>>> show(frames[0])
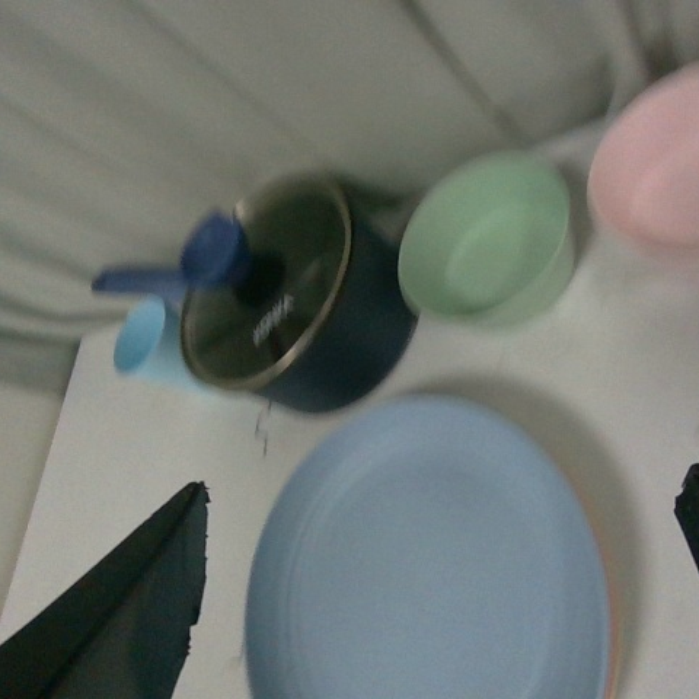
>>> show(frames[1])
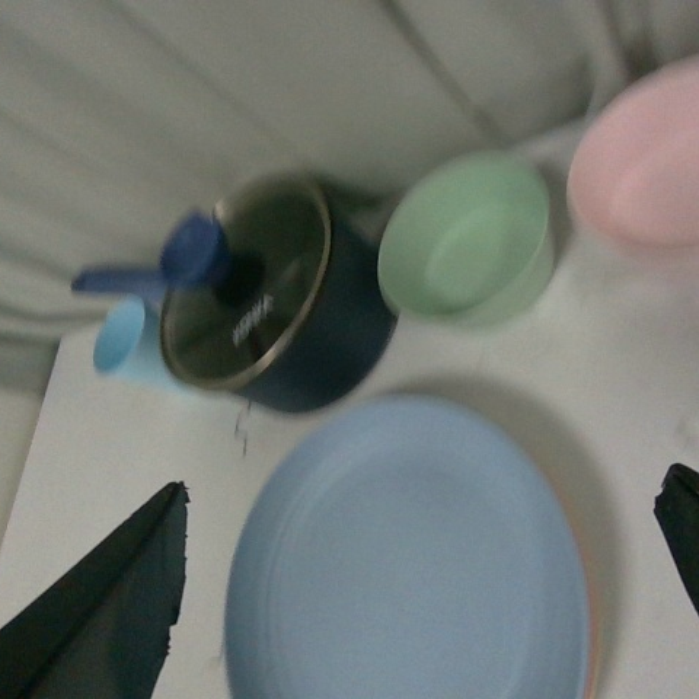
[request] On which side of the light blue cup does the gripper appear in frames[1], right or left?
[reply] Right.
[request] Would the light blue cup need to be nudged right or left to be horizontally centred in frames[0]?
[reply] Right.
